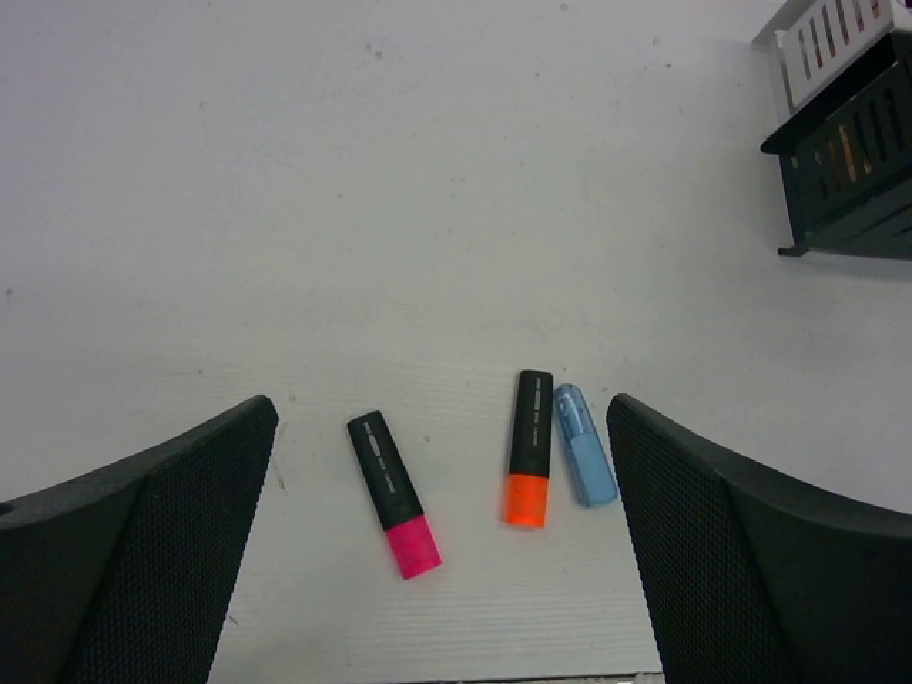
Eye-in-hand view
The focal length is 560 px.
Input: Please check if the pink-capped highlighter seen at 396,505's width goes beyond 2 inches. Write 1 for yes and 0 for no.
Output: 0
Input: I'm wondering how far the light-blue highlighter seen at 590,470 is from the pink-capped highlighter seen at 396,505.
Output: 5.2 inches
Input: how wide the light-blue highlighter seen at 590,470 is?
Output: 1.0 inches
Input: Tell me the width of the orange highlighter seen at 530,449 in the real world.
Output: 1.0 inches
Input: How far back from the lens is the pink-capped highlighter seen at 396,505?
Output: 13.5 inches
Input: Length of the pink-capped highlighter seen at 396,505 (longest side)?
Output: 4.1 inches
